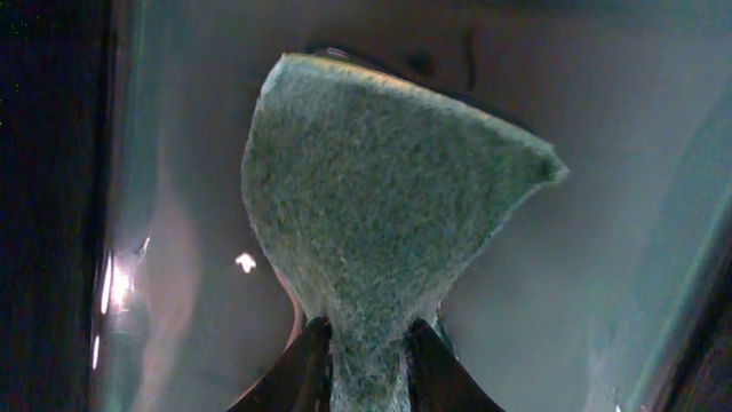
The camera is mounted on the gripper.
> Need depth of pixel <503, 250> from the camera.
approx. 10.9 centimeters
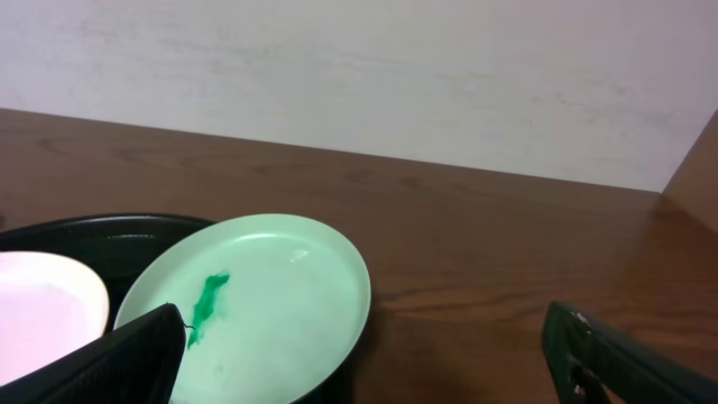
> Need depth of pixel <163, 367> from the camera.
approx. 8.6 centimeters
